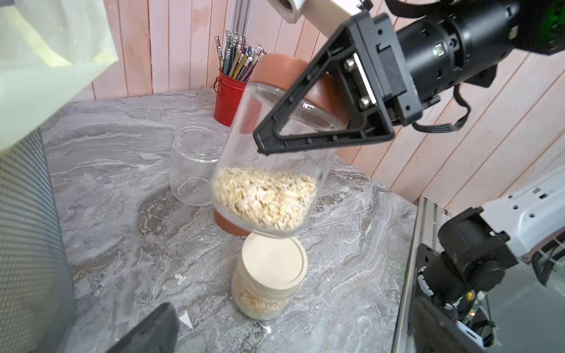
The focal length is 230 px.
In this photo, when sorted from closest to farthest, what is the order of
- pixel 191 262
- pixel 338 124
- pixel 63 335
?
pixel 338 124 → pixel 63 335 → pixel 191 262

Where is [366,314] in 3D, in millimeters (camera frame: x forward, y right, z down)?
(329, 122, 185)

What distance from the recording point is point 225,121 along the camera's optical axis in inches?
23.62

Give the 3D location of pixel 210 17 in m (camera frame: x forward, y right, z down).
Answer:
(0.672, -0.200, -0.418)

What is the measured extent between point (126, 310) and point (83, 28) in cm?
25.2

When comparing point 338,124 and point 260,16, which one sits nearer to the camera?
point 338,124

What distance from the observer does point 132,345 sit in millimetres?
74

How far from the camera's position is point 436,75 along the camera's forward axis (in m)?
0.150

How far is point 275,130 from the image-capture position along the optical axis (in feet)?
0.459

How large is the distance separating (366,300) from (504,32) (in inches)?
13.07

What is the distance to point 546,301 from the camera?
1.494 ft

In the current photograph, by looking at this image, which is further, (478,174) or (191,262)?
(478,174)

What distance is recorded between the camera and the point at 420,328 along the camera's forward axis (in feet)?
0.273

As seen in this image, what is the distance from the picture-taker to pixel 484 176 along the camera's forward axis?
0.567m

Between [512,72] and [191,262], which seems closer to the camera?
[191,262]

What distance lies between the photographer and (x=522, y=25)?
150mm

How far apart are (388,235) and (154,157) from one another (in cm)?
47.8

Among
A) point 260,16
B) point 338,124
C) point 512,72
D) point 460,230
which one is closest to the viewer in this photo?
point 338,124

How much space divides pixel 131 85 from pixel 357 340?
68.5 centimetres

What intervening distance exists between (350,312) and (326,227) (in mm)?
145

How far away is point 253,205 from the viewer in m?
0.153

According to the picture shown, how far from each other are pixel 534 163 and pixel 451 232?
381 millimetres

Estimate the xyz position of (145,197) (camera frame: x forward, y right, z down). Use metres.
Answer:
(0.370, -0.207, 0.031)
